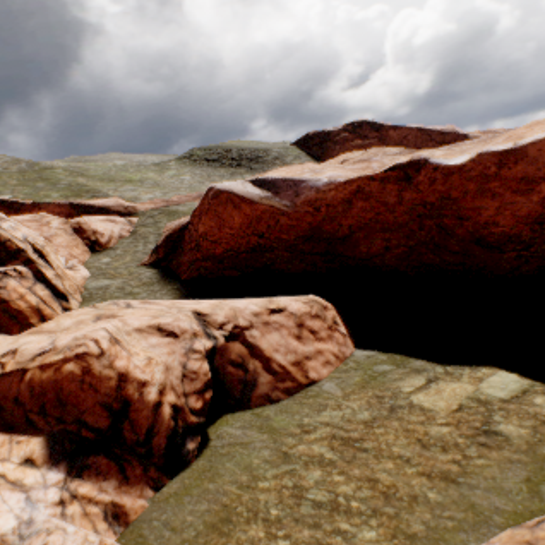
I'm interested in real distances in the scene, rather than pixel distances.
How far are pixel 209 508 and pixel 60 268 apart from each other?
20535 mm

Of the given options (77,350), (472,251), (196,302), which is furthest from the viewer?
(472,251)

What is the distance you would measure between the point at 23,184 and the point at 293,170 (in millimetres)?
39405

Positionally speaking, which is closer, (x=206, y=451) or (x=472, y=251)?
(x=206, y=451)

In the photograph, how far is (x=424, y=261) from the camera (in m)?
31.4

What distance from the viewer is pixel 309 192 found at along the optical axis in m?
29.9

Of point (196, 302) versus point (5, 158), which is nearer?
point (196, 302)

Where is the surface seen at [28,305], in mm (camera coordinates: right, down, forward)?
(-11346, 1561, 24632)

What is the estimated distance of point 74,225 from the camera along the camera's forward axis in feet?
128

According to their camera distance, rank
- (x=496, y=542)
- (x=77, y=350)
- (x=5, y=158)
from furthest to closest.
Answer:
(x=5, y=158), (x=77, y=350), (x=496, y=542)

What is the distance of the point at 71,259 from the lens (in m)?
35.6

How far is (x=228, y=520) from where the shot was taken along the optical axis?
13.6 meters

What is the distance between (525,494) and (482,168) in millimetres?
16727

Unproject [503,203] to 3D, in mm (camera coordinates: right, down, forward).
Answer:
(11236, -3373, 27919)

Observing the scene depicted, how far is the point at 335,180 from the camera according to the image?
29.2m

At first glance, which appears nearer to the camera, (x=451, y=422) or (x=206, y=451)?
(x=206, y=451)

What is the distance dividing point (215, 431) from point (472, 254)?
1907 centimetres

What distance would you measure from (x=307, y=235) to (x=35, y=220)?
19.9m

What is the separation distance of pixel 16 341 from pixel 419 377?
14.9 metres

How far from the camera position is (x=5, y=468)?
12.6 meters

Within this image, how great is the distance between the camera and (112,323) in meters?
17.5

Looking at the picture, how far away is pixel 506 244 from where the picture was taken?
29.2m

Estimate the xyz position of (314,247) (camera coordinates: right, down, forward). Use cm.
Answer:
(232, -139, 3191)
